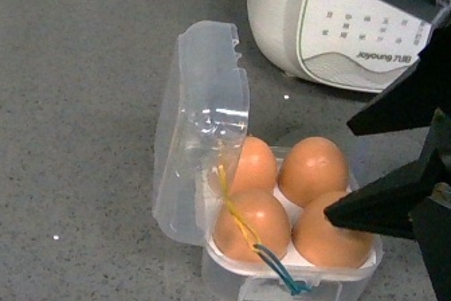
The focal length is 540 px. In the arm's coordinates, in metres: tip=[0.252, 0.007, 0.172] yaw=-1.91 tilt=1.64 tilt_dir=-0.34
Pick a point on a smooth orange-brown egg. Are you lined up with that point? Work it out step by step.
Smooth orange-brown egg: pixel (316, 169)
Going straight down, the gripper lands: below the image
Gap right in the image ≈ 0.093 m
Gap up in the image ≈ 0.181 m
Image right, in the arm's axes = (cos(yaw), sin(yaw)) = (cos(-1.91), sin(-1.91)) = (-0.333, -0.943)
Image up, in the arm's axes = (-sin(yaw), cos(yaw)) = (0.943, -0.333)
Move = gap right * image right + gap up * image up = 0.093 * (-0.333, -0.943) + 0.181 * (0.943, -0.333) = (0.140, -0.148) m
Target = tip + move = (0.252, 0.007) + (0.140, -0.148) = (0.392, -0.141) m
Length of the move = sqrt(0.140^2 + (-0.148)^2) = 0.204 m
Lined up (within 0.02 m)? 0.204 >= 0.02, so no
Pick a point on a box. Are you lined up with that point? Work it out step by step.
Box: pixel (202, 126)
Going straight down, the gripper lands: below the image
Gap right in the image ≈ 0.016 m
Gap up in the image ≈ 0.129 m
Image right, in the arm's axes = (cos(yaw), sin(yaw)) = (cos(-1.91), sin(-1.91)) = (-0.333, -0.943)
Image up, in the arm's axes = (-sin(yaw), cos(yaw)) = (0.943, -0.333)
Move = gap right * image right + gap up * image up = 0.016 * (-0.333, -0.943) + 0.129 * (0.943, -0.333) = (0.116, -0.058) m
Target = tip + move = (0.252, 0.007) + (0.116, -0.058) = (0.368, -0.051) m
Length of the move = sqrt(0.116^2 + (-0.058)^2) = 0.130 m
Lined up (within 0.02 m)? 0.130 >= 0.02, so no
